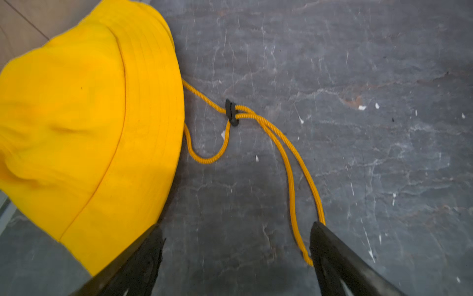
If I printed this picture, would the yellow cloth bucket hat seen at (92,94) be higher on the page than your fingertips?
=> Yes.
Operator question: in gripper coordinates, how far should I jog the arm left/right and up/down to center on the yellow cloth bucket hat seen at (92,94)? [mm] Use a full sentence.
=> To line the gripper up with the yellow cloth bucket hat seen at (92,94) in its own frame, it should move 123 millimetres left and 58 millimetres up.
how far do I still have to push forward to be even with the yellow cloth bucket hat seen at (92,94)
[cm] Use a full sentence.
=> Along where the gripper points, the separation between its tips and the yellow cloth bucket hat seen at (92,94) is 8.1 centimetres.
